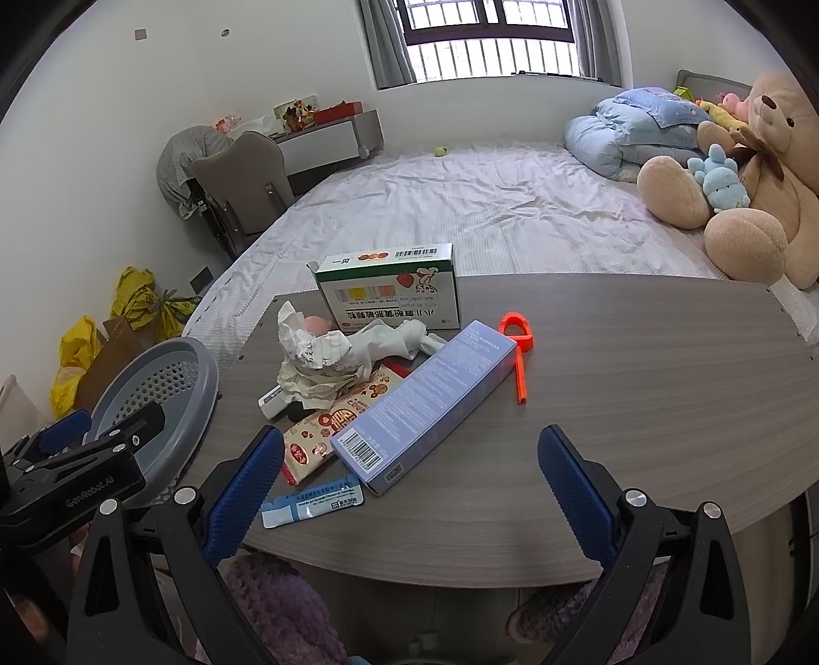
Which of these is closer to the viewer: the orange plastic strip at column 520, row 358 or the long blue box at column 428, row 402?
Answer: The long blue box
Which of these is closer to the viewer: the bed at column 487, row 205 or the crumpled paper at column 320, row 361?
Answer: The crumpled paper
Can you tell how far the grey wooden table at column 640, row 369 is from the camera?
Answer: Approximately 22.6 centimeters
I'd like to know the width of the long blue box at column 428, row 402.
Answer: Approximately 5.1 centimeters
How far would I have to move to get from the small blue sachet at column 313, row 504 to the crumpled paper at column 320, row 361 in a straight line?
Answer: Approximately 10.8 centimeters
